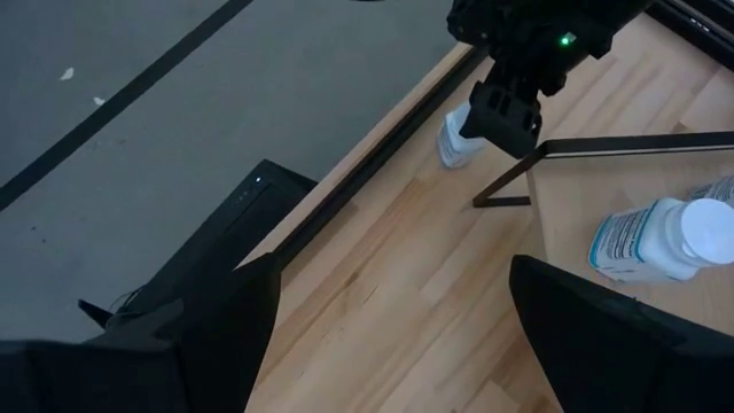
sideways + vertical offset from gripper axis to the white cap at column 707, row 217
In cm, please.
right by 18.5 and down by 2.1

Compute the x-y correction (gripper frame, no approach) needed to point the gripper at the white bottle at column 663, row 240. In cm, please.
right by 16.3 and down by 3.5

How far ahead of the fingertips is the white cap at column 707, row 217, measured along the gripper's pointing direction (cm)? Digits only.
10.3

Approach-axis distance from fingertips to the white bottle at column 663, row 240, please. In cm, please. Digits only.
10.1

